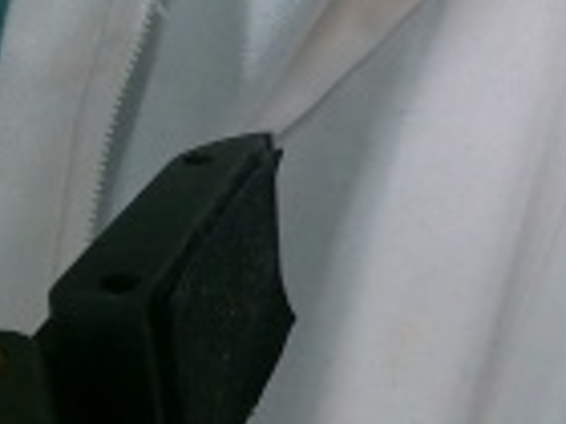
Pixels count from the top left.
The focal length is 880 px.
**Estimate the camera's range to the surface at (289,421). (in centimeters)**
21.5 cm

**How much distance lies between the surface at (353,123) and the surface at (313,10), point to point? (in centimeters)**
3.9 cm

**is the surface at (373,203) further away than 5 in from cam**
yes

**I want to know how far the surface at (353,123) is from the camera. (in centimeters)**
21.2 cm

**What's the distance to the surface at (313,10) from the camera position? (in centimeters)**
17.9 cm

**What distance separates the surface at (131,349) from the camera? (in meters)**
0.076 m

